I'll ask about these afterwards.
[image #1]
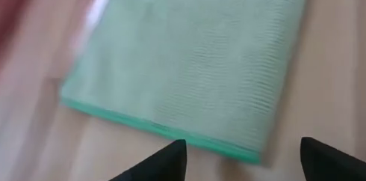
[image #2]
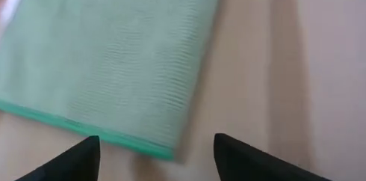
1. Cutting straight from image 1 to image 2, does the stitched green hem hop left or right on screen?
Left.
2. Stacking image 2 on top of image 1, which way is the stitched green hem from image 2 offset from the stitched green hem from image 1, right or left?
Left.
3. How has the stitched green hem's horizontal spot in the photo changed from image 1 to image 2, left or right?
Left.
